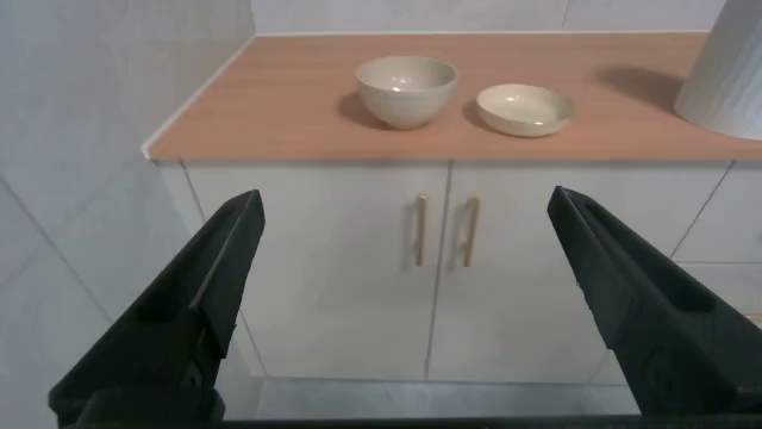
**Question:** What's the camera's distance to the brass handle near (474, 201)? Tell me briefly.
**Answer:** The depth is 56.8 cm.

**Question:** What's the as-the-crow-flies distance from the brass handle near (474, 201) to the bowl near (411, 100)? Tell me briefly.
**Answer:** 17.8 cm or so.

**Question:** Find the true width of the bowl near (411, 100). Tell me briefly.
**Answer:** I'd put it at 12.6 cm.

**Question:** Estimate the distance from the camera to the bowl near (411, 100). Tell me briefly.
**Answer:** It's roughly 48.9 cm from the lens.

